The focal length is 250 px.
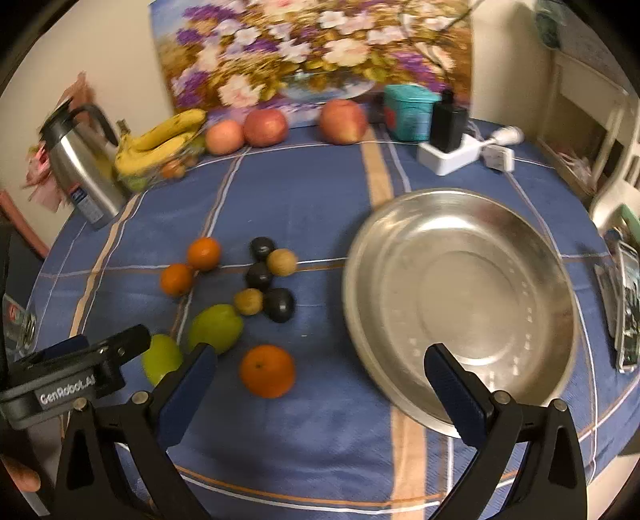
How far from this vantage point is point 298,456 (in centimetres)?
14.4

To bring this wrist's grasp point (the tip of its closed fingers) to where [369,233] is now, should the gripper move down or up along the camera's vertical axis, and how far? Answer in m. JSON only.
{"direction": "up", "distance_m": 0.072}

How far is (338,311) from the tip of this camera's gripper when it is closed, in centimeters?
7.6

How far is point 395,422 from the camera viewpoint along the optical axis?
150mm

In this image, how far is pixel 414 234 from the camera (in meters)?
0.233

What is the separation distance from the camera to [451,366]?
80 millimetres

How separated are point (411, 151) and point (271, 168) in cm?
21.2

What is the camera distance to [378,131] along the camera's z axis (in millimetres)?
366

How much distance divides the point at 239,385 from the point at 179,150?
1.232 feet

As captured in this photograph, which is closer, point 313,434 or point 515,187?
point 313,434

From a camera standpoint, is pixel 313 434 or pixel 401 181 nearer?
pixel 313 434

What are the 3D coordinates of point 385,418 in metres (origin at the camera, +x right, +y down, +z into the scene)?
(0.048, 0.105, 0.153)

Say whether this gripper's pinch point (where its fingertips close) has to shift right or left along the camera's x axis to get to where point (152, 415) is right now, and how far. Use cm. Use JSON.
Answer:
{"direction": "left", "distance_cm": 5.2}

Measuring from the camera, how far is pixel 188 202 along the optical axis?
31.7cm

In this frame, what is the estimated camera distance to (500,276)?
19.9cm

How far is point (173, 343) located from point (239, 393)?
0.074 m

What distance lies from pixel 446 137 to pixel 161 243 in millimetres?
399

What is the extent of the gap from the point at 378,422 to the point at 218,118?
0.531 metres

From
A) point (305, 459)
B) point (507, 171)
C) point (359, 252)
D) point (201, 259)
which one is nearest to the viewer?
point (305, 459)

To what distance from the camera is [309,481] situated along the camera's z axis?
0.132 meters

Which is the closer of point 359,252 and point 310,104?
point 359,252

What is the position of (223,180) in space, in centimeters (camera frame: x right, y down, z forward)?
(-14.4, -14.2, 33.0)

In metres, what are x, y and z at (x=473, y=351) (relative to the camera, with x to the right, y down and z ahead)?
(0.130, 0.064, 0.169)

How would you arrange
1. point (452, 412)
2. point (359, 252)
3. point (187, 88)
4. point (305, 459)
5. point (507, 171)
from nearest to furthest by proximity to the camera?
point (452, 412) < point (305, 459) < point (359, 252) < point (507, 171) < point (187, 88)

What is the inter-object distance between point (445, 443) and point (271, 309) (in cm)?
17.6

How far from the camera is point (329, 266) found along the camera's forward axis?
22.8 centimetres

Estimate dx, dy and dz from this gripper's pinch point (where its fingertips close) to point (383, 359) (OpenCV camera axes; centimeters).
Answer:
(4.4, 2.3, 3.2)
